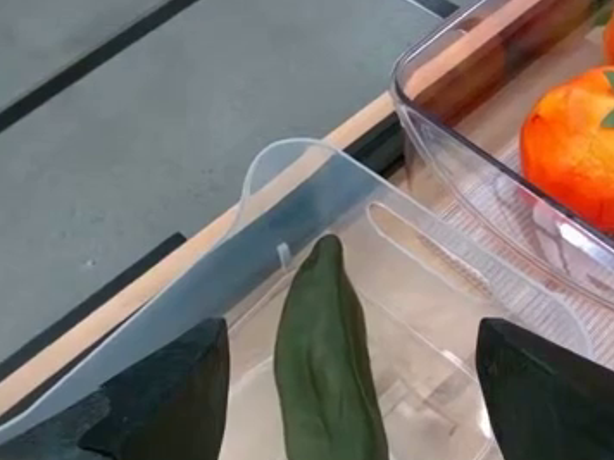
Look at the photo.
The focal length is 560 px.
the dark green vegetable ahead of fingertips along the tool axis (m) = 0.083
